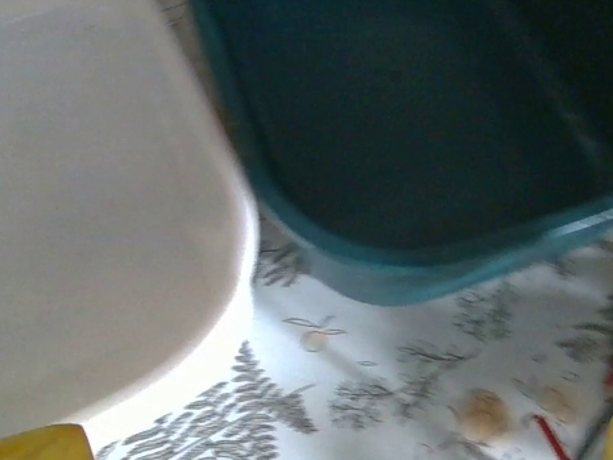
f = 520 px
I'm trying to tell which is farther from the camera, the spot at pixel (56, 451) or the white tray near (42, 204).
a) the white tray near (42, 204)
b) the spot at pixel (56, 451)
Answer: a) the white tray near (42, 204)
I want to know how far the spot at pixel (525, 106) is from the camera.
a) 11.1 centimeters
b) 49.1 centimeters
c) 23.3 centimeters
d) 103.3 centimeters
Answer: c) 23.3 centimeters
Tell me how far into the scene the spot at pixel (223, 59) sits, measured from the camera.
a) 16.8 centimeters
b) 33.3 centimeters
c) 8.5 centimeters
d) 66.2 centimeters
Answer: a) 16.8 centimeters
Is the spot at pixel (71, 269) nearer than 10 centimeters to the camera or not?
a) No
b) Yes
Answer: a) No
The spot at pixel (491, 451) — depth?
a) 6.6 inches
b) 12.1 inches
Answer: a) 6.6 inches
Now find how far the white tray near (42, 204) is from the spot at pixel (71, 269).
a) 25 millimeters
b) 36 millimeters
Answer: b) 36 millimeters
